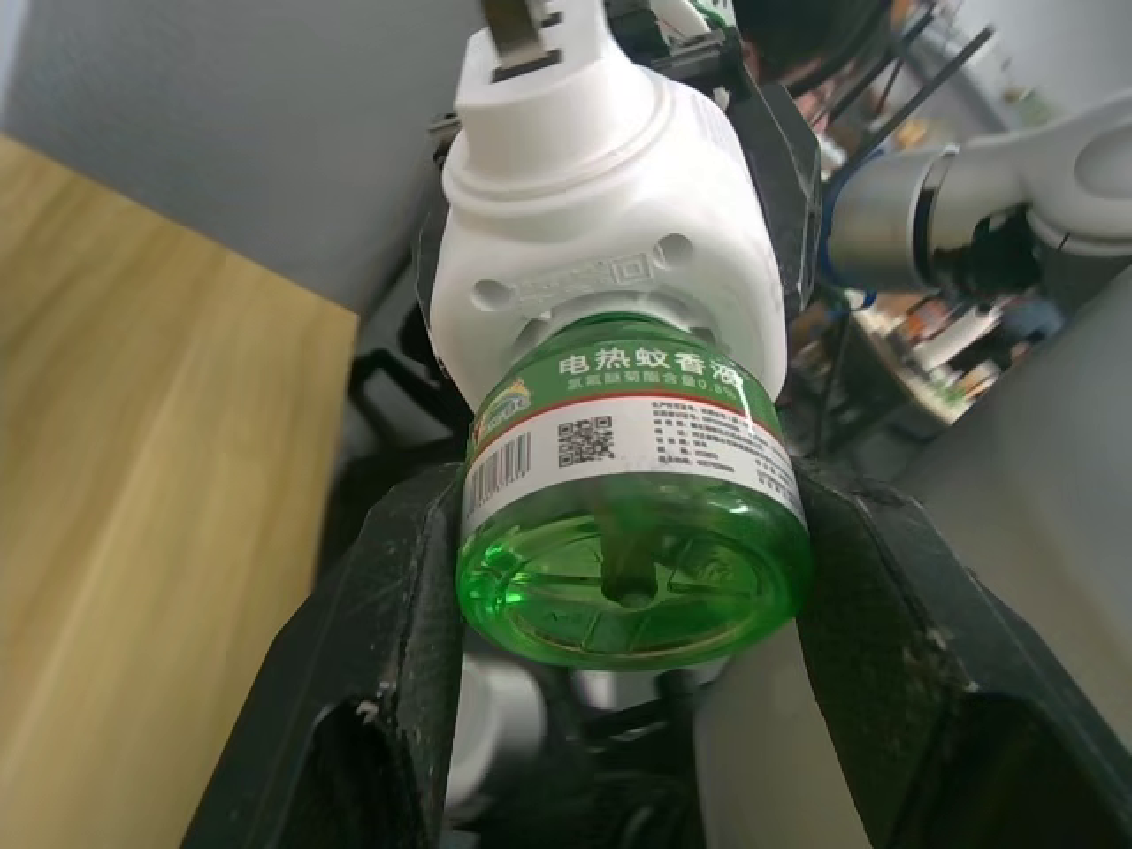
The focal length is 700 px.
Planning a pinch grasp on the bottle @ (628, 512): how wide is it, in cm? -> 3.9 centimetres.
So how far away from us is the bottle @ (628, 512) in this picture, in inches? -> 2.8 inches.
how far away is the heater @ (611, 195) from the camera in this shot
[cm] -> 9.1 centimetres.
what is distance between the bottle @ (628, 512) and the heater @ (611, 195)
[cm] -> 4.3 centimetres.
